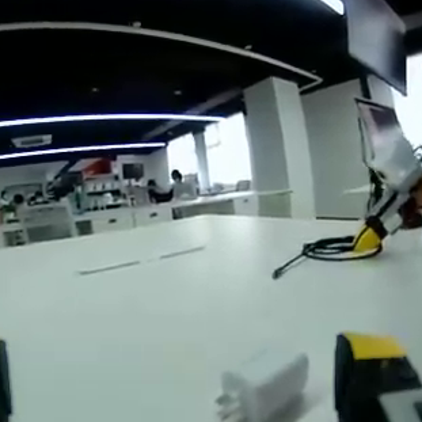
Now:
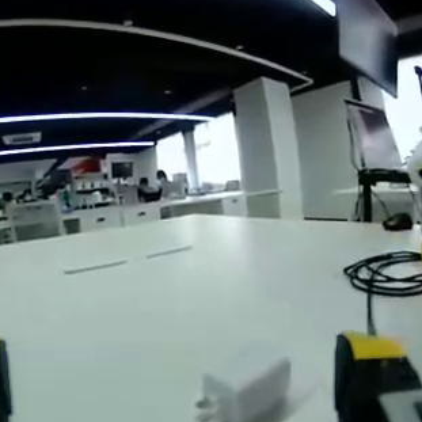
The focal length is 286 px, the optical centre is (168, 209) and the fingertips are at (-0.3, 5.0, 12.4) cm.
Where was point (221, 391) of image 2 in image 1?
[241, 388]
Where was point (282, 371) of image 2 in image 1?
[300, 367]
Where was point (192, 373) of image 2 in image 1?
[205, 373]
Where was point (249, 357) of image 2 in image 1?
[268, 354]
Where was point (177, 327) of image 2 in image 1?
[192, 327]
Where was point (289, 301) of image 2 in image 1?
[303, 300]
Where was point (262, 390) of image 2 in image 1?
[280, 386]
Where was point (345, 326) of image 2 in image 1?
[350, 326]
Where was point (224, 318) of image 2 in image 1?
[239, 317]
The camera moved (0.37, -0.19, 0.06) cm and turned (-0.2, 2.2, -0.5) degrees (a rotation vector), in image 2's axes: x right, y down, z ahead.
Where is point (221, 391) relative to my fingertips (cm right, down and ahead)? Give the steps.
In image 1: (241, 388)
Lens distortion: too large to triangulate
Depth by eye ≈ 13.1 cm
Right of the camera ≈ 2.9 cm
Down from the camera ≈ 9.9 cm
Offset = (right, down, depth) - fingertips = (2.9, 9.9, 13.1) - (-0.3, 5.0, 12.4) = (3.2, 4.9, 0.7) cm
Between the fingers? no
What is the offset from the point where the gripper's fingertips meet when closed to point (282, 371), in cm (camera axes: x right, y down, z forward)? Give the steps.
In image 1: (300, 367)
Lens distortion: too large to triangulate
Depth by eye ≈ 13.8 cm
Right of the camera ≈ 6.7 cm
Down from the camera ≈ 9.5 cm
Offset = (right, down, depth) - fingertips = (6.7, 9.5, 13.8) - (-0.3, 5.0, 12.4) = (7.0, 4.5, 1.4) cm
Between the fingers? no
